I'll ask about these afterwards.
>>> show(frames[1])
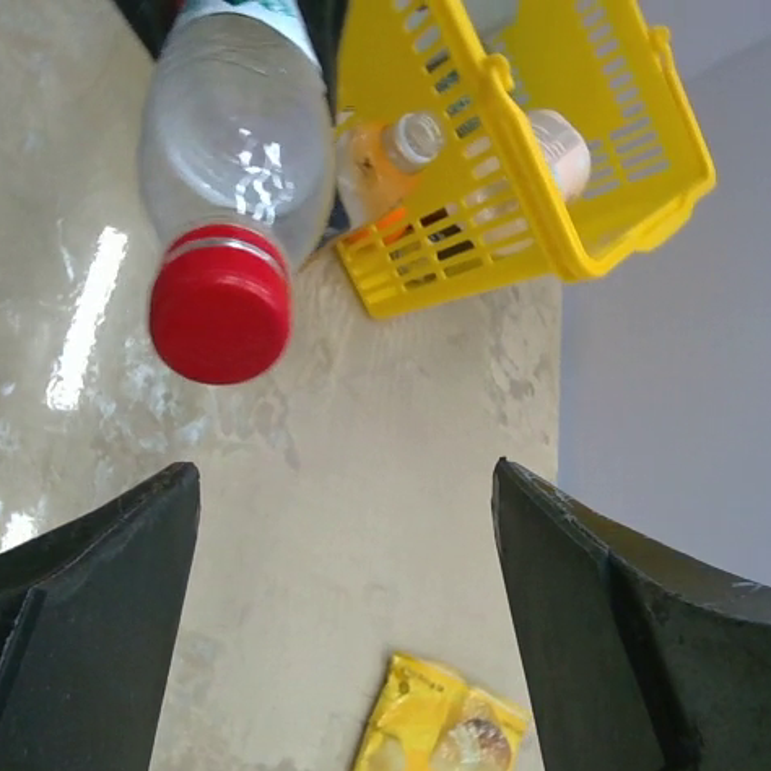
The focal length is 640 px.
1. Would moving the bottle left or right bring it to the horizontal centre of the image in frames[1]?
Right.
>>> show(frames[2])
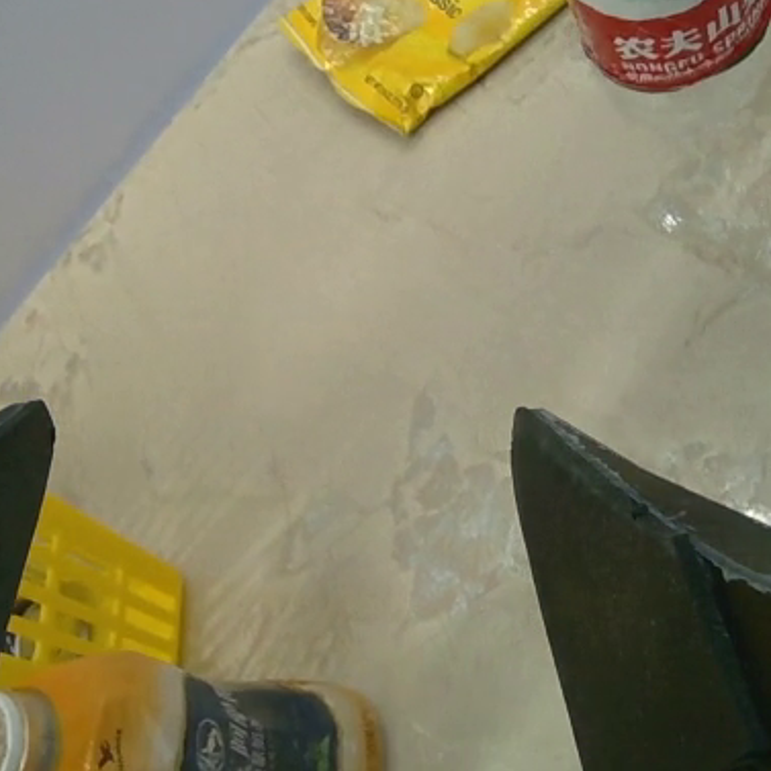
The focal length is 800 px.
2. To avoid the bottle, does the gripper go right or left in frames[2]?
Right.
